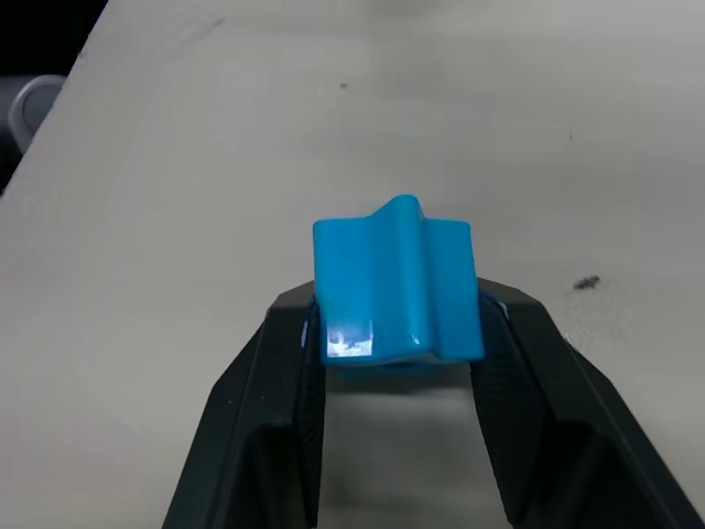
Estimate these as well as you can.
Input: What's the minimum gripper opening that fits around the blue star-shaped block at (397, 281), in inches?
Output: 1.2
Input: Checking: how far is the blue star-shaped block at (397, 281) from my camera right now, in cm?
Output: 7.5
